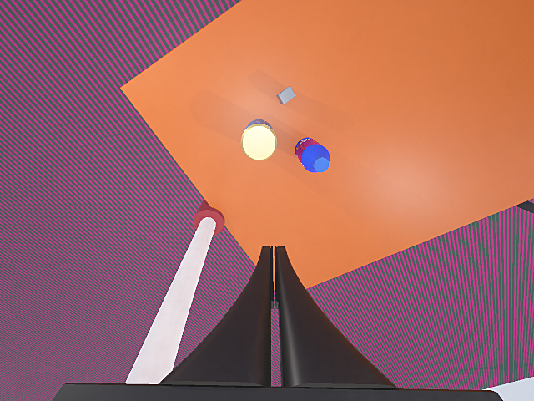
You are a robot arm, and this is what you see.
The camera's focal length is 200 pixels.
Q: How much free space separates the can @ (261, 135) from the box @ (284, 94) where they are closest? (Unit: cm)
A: 5
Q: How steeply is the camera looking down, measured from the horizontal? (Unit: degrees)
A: 64
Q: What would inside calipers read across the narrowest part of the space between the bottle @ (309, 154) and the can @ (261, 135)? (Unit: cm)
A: 6
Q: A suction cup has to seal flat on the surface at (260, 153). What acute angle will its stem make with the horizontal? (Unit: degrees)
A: 90
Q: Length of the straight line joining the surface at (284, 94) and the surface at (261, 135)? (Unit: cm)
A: 10
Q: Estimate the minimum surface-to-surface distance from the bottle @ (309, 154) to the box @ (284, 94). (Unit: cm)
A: 10
